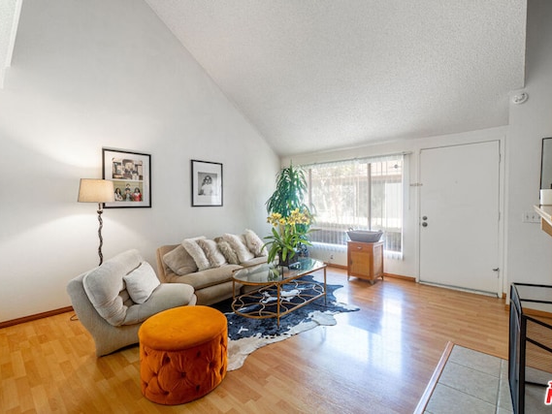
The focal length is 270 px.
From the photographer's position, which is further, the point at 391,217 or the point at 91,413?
the point at 391,217

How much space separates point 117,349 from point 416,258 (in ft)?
13.4

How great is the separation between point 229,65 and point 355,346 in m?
4.13

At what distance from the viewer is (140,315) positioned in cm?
238

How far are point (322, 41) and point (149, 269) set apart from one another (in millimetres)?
3313

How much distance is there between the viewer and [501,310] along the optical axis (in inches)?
121

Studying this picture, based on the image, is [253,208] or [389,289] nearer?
[389,289]

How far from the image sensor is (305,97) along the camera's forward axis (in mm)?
4141

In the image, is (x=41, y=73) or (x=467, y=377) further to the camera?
(x=41, y=73)

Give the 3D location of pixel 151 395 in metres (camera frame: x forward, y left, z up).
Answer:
(1.78, 0.82, -1.25)

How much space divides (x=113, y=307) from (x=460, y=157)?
4.55m

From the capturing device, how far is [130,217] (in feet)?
12.2

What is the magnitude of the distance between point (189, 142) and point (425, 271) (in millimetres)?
4261

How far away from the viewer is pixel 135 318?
2.35 m

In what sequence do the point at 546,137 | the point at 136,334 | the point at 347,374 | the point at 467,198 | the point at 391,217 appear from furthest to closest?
the point at 391,217, the point at 467,198, the point at 546,137, the point at 136,334, the point at 347,374

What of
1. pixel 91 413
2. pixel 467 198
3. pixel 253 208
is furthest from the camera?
pixel 253 208

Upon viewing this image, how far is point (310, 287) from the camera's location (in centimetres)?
389

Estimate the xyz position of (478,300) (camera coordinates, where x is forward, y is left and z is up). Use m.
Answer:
(3.41, -2.65, -1.22)

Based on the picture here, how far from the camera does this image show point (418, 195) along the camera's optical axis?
416 cm

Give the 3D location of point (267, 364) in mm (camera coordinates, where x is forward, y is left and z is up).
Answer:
(2142, 67, -1267)

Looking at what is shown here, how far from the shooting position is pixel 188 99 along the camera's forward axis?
4274 mm

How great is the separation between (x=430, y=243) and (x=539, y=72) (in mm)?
2434

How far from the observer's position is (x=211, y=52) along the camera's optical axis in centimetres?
407
